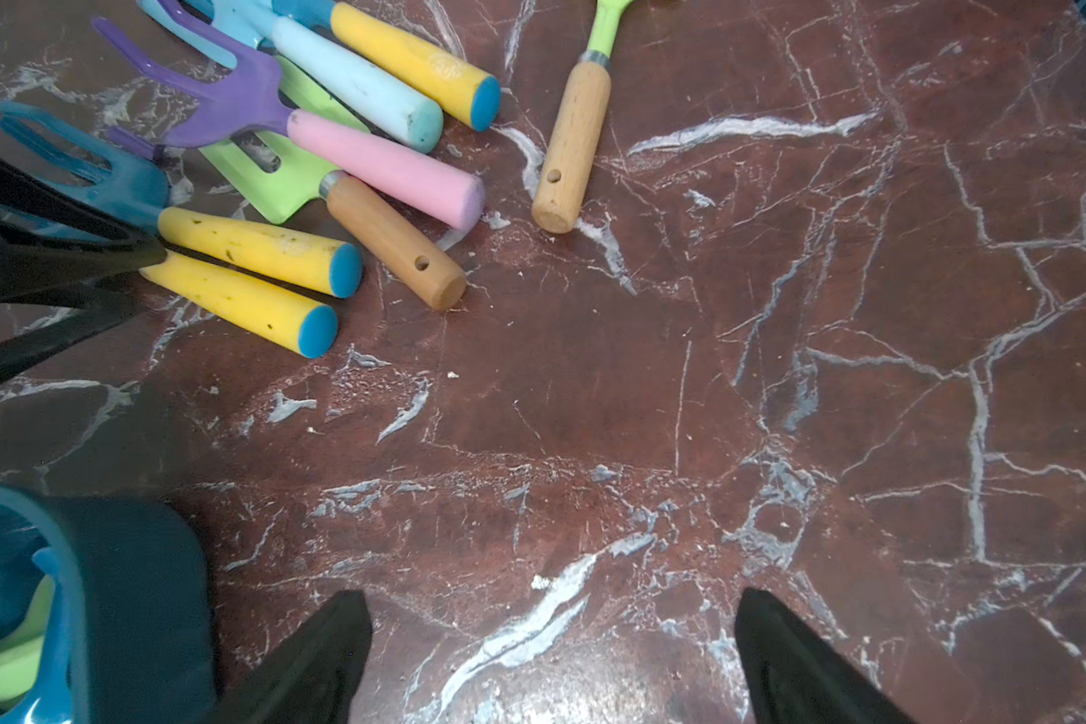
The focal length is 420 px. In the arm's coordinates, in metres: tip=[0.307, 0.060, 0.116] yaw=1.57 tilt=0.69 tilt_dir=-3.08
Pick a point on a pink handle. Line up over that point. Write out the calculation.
Pink handle: pixel (385, 167)
Going straight down, the gripper lands at: (563, 541)
Error right in the image ≈ -0.087 m
Error up in the image ≈ 0.165 m
Image right, in the arm's axes = (cos(yaw), sin(yaw)) = (cos(1.57), sin(1.57)) = (0.001, 1.000)
Image up, in the arm's axes = (-sin(yaw), cos(yaw)) = (-1.000, 0.001)
Move = error right · image right + error up · image up = -0.087 · (0.001, 1.000) + 0.165 · (-1.000, 0.001) = (-0.165, -0.087) m
New position = tip + move = (0.307, 0.060) + (-0.165, -0.087) = (0.142, -0.027) m
Distance to move = √((-0.165)² + (-0.087)²) = 0.187 m
Lined up before the move (within 0.02 m)? 0.187 ≥ 0.02, so no
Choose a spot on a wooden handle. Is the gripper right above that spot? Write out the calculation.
Wooden handle: pixel (398, 243)
Going straight down, the gripper lands at: (563, 541)
Error right in the image ≈ -0.078 m
Error up in the image ≈ 0.128 m
Image right, in the arm's axes = (cos(yaw), sin(yaw)) = (cos(1.57), sin(1.57)) = (0.001, 1.000)
Image up, in the arm's axes = (-sin(yaw), cos(yaw)) = (-1.000, 0.001)
Move = error right · image right + error up · image up = -0.078 · (0.001, 1.000) + 0.128 · (-1.000, 0.001) = (-0.128, -0.078) m
New position = tip + move = (0.307, 0.060) + (-0.128, -0.078) = (0.179, -0.018) m
Distance to move = √((-0.128)² + (-0.078)²) = 0.150 m
Lined up (within 0.02 m)? 0.150 ≥ 0.02, so no
